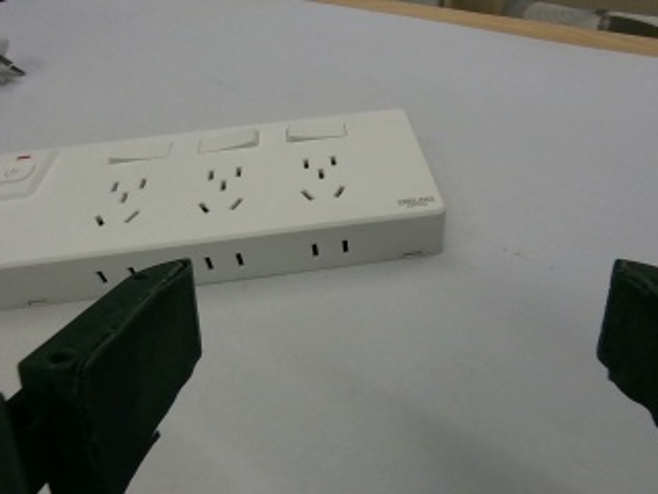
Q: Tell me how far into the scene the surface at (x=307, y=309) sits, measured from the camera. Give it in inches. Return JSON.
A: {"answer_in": 7.0}
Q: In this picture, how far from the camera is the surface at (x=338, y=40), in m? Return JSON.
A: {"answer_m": 0.371}
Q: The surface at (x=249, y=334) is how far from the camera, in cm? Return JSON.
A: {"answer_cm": 17.1}
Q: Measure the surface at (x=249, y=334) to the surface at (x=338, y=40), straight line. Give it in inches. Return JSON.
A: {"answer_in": 11.4}
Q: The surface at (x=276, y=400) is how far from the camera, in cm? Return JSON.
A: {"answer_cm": 15.1}
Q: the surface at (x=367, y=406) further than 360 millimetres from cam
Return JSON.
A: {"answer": false}
